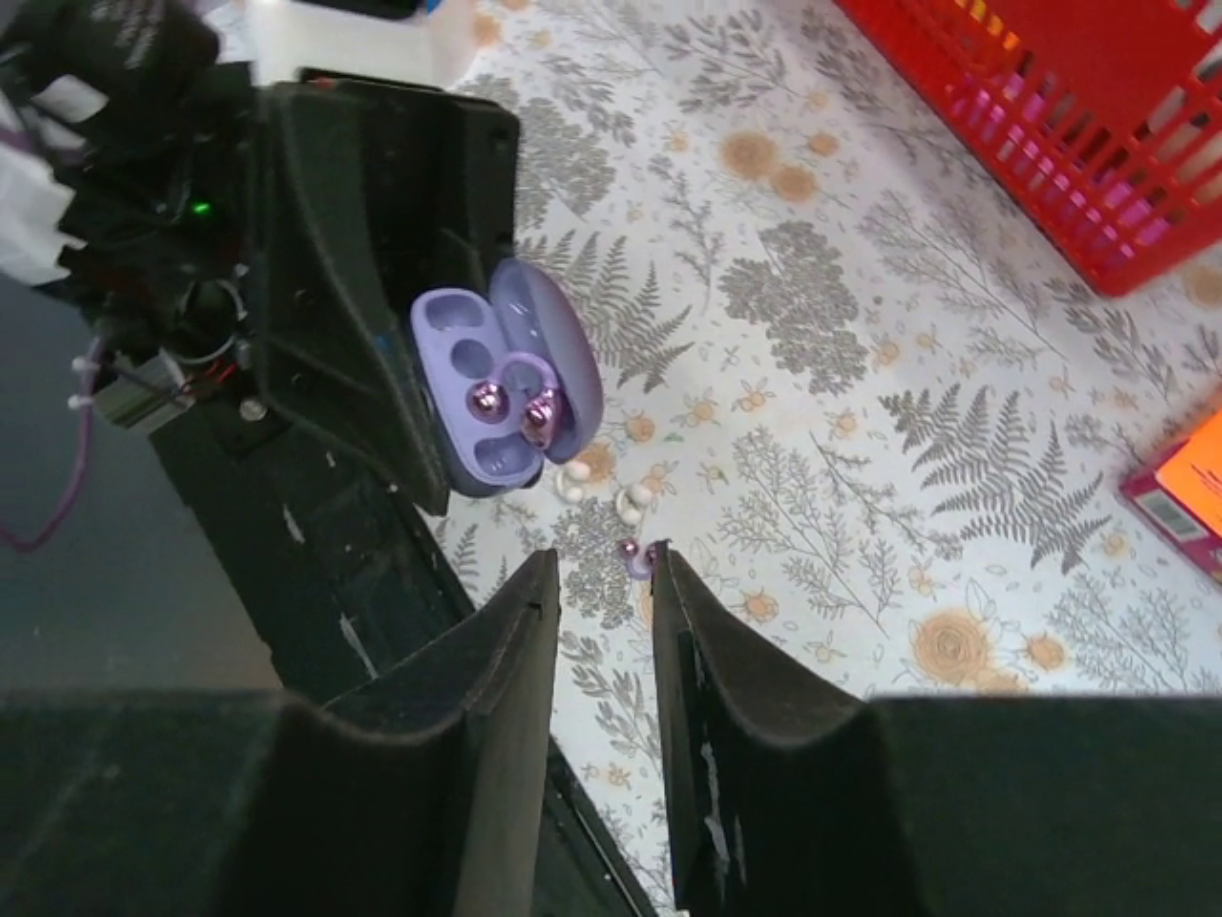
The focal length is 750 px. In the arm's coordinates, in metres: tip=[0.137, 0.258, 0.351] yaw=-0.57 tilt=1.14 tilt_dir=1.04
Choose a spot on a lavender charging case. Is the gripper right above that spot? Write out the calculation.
Lavender charging case: at (464, 333)
Where the gripper would land: (659, 638)
Error right in the image ≈ -0.047 m
Error up in the image ≈ 0.075 m
Image right, in the arm's axes = (cos(yaw), sin(yaw)) = (cos(-0.57), sin(-0.57)) = (0.842, -0.540)
Image up, in the arm's axes = (-sin(yaw), cos(yaw)) = (0.540, 0.842)
Move = error right × image right + error up × image up = -0.047 × (0.842, -0.540) + 0.075 × (0.540, 0.842) = (0.001, 0.089) m
Goal = tip + move = (0.137, 0.258) + (0.001, 0.089) = (0.138, 0.347) m
Distance to move = √(0.001² + 0.089²) = 0.089 m
Lined up (within 0.02 m)? 0.089 ≥ 0.02, so no
